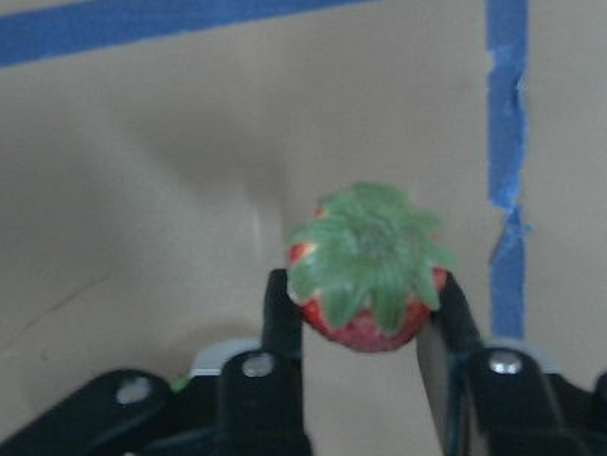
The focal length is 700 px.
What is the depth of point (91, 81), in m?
0.142
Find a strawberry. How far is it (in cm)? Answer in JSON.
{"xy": [365, 274], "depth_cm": 13.2}
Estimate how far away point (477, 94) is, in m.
0.160
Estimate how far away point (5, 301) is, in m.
0.157
